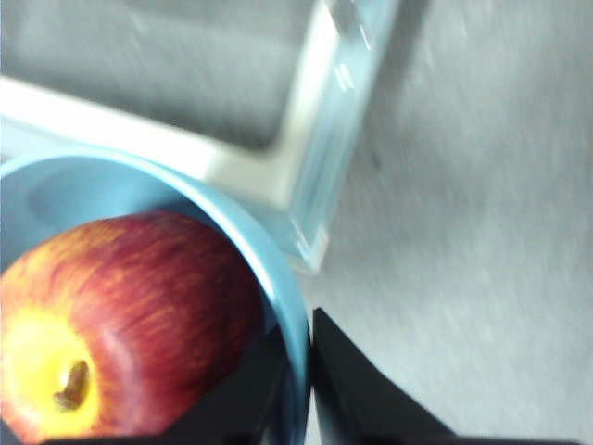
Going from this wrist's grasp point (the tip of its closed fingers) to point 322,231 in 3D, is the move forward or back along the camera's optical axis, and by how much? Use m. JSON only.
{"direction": "forward", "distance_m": 0.107}

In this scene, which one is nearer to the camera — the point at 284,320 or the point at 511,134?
the point at 284,320

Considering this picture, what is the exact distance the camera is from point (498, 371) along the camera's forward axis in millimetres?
207

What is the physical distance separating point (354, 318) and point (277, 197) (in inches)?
3.14

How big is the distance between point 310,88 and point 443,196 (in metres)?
0.093

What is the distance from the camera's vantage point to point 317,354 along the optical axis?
0.326 feet

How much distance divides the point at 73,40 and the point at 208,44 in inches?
3.86

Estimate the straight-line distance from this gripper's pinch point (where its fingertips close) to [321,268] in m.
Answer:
0.108

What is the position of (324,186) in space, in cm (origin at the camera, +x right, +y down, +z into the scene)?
(1.2, -1.9, 23.1)

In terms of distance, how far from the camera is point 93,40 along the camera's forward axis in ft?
0.891

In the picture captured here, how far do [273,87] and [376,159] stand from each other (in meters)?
0.073

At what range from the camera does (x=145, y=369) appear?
3.76 inches

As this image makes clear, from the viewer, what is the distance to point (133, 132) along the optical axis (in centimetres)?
26.2

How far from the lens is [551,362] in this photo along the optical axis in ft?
0.661

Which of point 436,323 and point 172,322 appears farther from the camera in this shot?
point 436,323

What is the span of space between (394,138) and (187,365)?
0.164 m

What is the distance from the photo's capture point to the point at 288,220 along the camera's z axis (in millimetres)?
236

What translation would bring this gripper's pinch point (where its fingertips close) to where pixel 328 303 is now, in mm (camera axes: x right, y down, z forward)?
(12, 16, 106)

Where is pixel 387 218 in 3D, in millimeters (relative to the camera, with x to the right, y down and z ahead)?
(45, -2, 222)

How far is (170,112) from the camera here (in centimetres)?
25.6

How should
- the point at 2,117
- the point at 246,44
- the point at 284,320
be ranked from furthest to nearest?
1. the point at 2,117
2. the point at 246,44
3. the point at 284,320

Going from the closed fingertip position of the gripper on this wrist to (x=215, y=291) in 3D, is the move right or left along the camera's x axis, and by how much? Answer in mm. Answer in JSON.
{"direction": "left", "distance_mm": 24}

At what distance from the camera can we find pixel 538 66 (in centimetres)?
20.5

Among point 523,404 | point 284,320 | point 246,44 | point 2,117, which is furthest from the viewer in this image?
point 2,117

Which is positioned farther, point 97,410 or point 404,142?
point 404,142

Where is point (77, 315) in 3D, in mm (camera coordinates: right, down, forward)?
(-52, 22, 96)

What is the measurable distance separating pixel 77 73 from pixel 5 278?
0.214 meters
